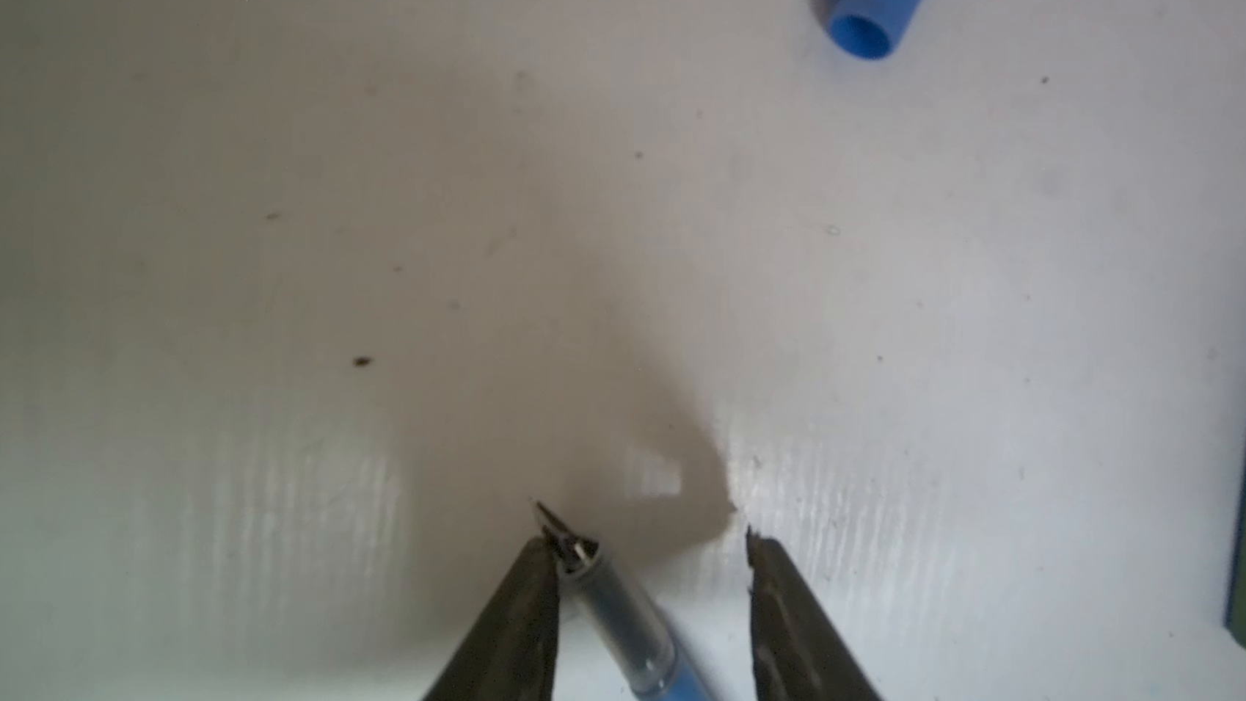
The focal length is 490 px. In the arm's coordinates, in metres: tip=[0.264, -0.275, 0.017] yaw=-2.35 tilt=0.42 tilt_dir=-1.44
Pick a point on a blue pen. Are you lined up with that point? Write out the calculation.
Blue pen: pixel (632, 628)
Going straight down, the gripper lands at: (641, 544)
Error right in the image ≈ -0.003 m
Error up in the image ≈ -0.016 m
Image right, in the arm's axes = (cos(yaw), sin(yaw)) = (cos(-2.35), sin(-2.35)) = (-0.703, -0.711)
Image up, in the arm's axes = (-sin(yaw), cos(yaw)) = (0.711, -0.703)
Move = error right · image right + error up · image up = -0.003 · (-0.703, -0.711) + (-0.016) · (0.711, -0.703) = (-0.009, 0.013) m
Target = tip + move = (0.264, -0.275) + (-0.009, 0.013) = (0.255, -0.262) m
Distance to move = √((-0.009)² + 0.013²) = 0.016 m
Lined up (within 0.02 m)? 0.016 < 0.02, so yes
